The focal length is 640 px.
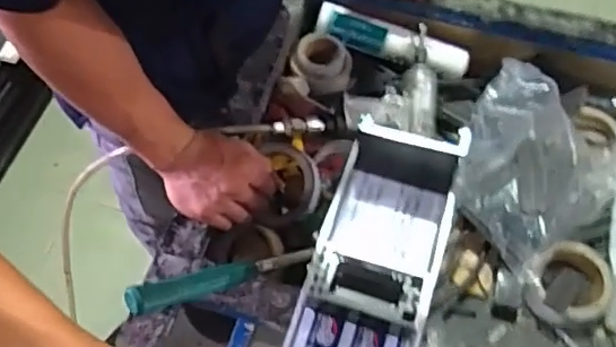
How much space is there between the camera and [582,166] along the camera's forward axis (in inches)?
31.06

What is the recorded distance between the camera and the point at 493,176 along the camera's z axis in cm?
77.7

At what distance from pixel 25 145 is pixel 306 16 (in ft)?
3.16

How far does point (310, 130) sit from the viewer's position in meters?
0.80

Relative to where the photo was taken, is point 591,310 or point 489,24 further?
point 489,24

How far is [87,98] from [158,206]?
1.245ft

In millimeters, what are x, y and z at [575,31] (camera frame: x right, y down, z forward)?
(343, -182, 851)

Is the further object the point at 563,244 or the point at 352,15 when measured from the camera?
the point at 352,15

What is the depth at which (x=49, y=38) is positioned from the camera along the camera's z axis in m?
0.53

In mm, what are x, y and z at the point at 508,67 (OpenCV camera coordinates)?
(244, -129, 803)

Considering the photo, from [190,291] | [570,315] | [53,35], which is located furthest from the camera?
[570,315]

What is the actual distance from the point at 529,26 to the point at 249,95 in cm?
38.0

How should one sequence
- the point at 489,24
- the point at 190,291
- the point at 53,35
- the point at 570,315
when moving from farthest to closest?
the point at 489,24, the point at 570,315, the point at 190,291, the point at 53,35

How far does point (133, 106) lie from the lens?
2.072 feet

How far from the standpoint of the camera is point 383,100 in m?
0.84

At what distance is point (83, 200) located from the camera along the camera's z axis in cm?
158.5

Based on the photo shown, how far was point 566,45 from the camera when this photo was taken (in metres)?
0.87

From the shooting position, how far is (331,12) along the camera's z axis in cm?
90.3

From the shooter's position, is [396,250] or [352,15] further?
[352,15]

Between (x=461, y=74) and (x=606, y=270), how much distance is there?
32.7cm

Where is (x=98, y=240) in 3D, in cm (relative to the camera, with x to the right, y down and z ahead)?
(-55.5, 17.7, 166.9)

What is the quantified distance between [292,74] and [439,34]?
0.21 meters

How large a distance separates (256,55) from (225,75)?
3.61 inches
